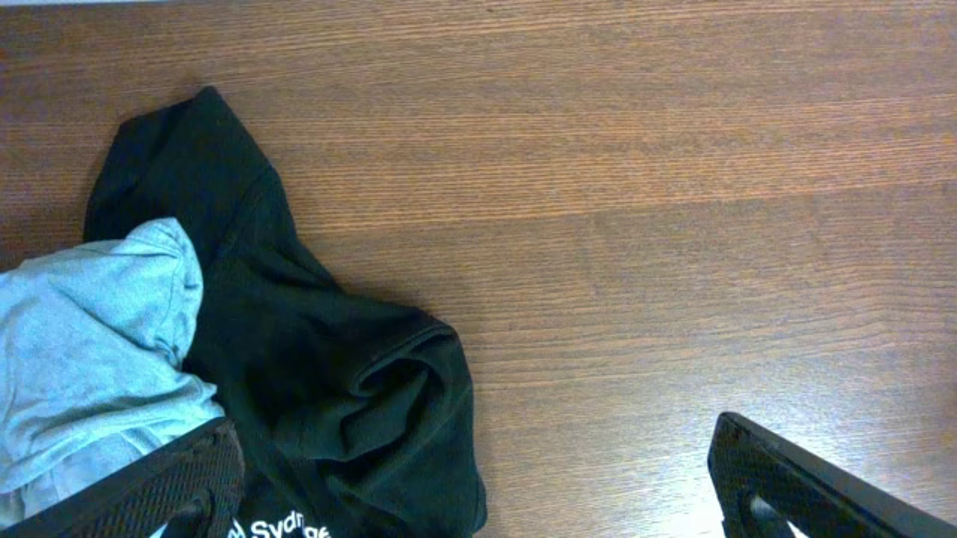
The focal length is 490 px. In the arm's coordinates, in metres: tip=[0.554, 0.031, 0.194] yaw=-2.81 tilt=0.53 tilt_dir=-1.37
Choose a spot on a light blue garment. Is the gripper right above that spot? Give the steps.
Light blue garment: at (100, 401)
Spot straight below the gripper: (454, 353)
Offset right in the picture ≈ -0.174 m
Offset up in the picture ≈ -0.023 m
Picture right, in the arm's axes = (cos(yaw), sin(yaw)) = (cos(-2.81), sin(-2.81)) = (-0.946, -0.326)
Picture up, in the arm's axes = (-sin(yaw), cos(yaw)) = (0.326, -0.946)
Move = offset right * picture right + offset up * picture up = -0.174 * (-0.946, -0.326) + (-0.023) * (0.326, -0.946) = (0.157, 0.078) m
Target = tip + move = (0.554, 0.031) + (0.157, 0.078) = (0.711, 0.109) m
Distance to move = sqrt(0.157^2 + 0.078^2) = 0.175 m
Lined up (within 0.02 m)? 0.175 >= 0.02, so no
